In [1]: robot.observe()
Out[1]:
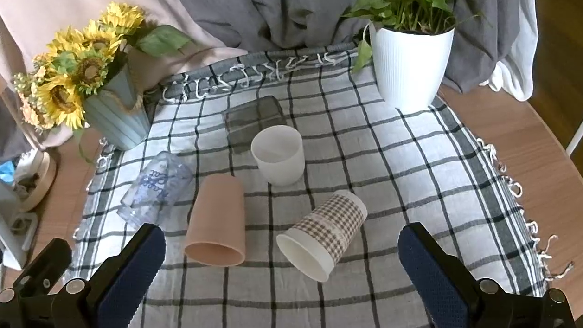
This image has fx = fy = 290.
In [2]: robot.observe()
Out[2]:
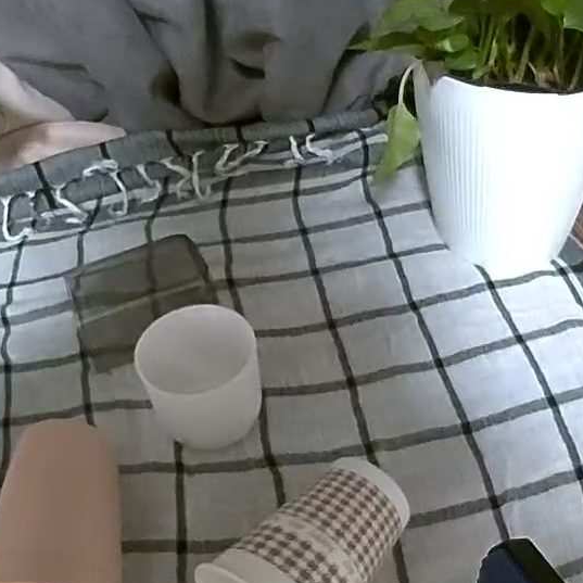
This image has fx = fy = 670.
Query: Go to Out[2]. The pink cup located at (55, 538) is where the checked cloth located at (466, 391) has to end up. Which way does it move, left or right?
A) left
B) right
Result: A
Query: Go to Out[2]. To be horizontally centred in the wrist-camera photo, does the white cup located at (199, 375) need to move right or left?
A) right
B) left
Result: A
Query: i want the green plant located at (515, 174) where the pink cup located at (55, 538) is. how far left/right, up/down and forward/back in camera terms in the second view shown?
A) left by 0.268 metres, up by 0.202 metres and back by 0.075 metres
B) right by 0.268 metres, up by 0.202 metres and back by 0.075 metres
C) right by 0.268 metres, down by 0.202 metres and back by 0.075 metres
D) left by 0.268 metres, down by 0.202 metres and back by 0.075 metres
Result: D
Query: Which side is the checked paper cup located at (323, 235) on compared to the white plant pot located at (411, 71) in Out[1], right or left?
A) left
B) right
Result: A
